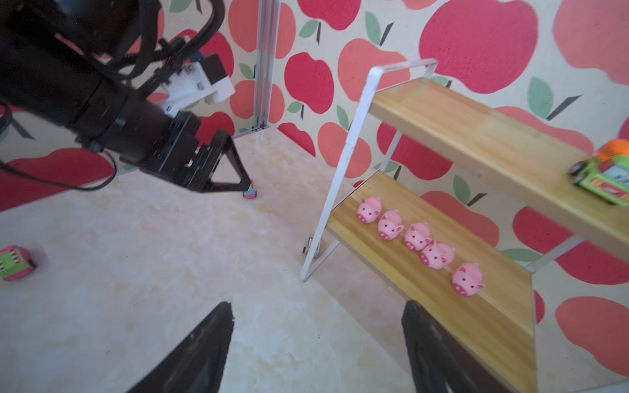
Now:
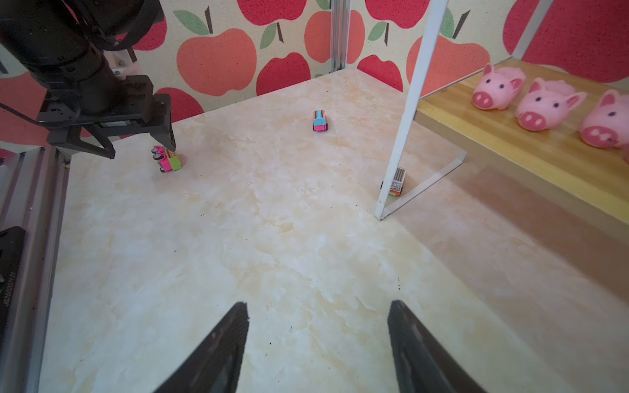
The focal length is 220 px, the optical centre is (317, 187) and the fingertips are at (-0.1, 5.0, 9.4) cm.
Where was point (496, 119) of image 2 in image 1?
[368, 230]
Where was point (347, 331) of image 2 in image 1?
[284, 383]
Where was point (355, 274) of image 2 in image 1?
[287, 333]
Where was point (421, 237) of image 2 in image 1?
[331, 291]
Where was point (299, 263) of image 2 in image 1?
[241, 335]
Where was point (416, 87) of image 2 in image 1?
[330, 201]
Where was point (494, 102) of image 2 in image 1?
[367, 220]
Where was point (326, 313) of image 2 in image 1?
[266, 373]
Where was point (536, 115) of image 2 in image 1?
[385, 234]
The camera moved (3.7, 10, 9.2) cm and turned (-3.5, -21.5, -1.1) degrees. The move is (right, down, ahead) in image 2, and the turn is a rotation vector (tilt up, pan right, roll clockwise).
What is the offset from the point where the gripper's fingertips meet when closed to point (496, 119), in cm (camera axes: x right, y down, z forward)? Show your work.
Same point in image 1: (368, 230)
Lens distortion: small, but non-square pixels can throw off triangulation
Depth ≈ 19.0 cm
Right of the camera ≈ 15.4 cm
Down from the camera ≈ -5.5 cm
From the fingertips = (right, down, depth) - fingertips = (15.4, -5.5, 19.0) - (-0.1, 5.0, 9.4) = (15.5, -10.5, 9.6) cm
Between the fingers? no
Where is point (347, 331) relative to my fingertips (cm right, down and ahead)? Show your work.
Same point in image 1: (284, 383)
Lens distortion: small, but non-square pixels can throw off triangulation
Depth ≈ 23.2 cm
Right of the camera ≈ 3.1 cm
Down from the camera ≈ 14.3 cm
From the fingertips = (right, down, depth) - fingertips = (3.1, 14.3, 23.2) - (-0.1, 5.0, 9.4) = (3.2, 9.3, 13.8) cm
Between the fingers? no
